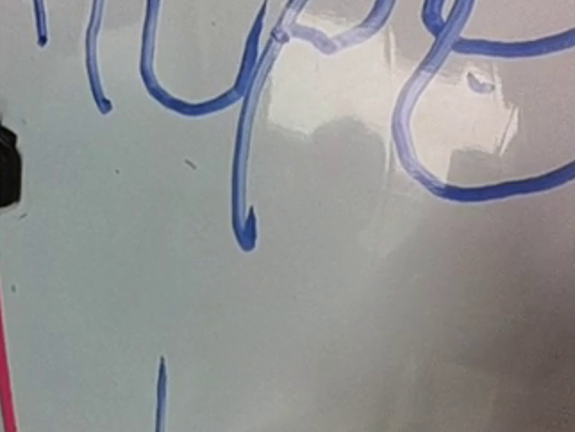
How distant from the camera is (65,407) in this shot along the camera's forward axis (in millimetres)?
165

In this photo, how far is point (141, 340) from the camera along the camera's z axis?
0.143m

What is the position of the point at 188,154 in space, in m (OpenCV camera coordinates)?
(-0.020, -0.012, 0.122)

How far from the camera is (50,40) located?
0.127 m

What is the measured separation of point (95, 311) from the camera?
14.7 cm

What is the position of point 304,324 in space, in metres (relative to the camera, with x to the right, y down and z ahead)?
(0.004, 0.022, 0.123)

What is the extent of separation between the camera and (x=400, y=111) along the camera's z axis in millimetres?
104

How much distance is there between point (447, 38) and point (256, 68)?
0.035 meters

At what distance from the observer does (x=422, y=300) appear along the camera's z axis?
11.2 centimetres

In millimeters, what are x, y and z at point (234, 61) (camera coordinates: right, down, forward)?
(-9, -29, 112)

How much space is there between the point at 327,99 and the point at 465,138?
25 millimetres

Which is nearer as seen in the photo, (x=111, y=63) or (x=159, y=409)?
(x=111, y=63)

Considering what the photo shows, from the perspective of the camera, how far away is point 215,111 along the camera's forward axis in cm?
11.7

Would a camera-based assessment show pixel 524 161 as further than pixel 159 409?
No

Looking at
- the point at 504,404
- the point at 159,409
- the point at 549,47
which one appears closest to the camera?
the point at 549,47

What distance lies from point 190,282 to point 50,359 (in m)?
0.059

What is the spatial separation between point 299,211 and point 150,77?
0.132 ft

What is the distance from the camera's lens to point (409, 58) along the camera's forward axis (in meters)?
0.100

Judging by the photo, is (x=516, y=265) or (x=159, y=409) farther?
(x=159, y=409)

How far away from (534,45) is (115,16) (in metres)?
0.080

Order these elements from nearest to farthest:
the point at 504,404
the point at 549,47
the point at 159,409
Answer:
the point at 549,47, the point at 504,404, the point at 159,409

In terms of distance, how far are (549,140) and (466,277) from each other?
2.9 cm

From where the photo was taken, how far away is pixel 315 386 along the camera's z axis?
127mm
